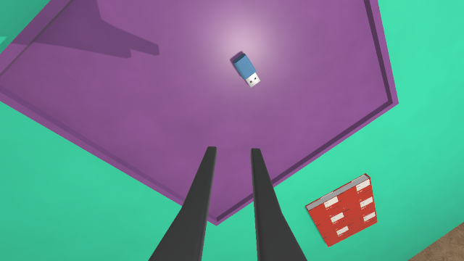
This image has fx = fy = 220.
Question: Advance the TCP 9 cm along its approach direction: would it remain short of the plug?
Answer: Yes

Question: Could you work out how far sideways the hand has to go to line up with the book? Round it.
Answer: 20 cm to the right.

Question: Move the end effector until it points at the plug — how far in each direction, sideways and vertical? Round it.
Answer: It needs 1 cm to the right and 1 cm up.

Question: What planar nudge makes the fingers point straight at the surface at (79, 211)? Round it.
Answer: Jog 19 cm to the left and 15 cm down.

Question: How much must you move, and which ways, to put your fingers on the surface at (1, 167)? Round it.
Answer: Should be 23 cm to the left, 7 cm down and 6 cm forward.

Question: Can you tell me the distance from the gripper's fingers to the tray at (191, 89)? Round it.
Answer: Something like 12 cm.

